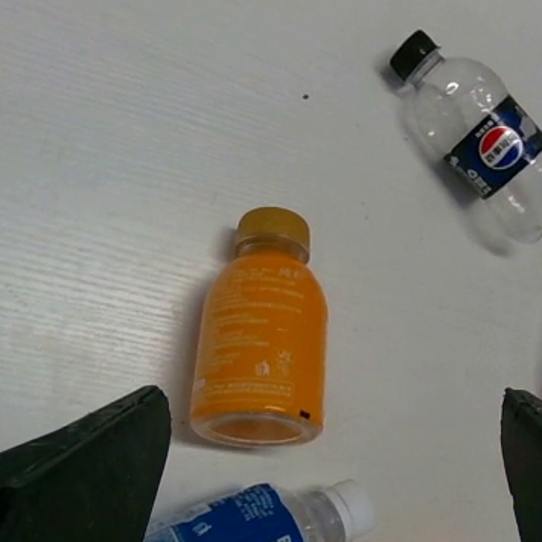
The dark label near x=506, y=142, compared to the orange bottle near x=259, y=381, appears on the right side in the image.
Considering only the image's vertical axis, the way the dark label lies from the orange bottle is up.
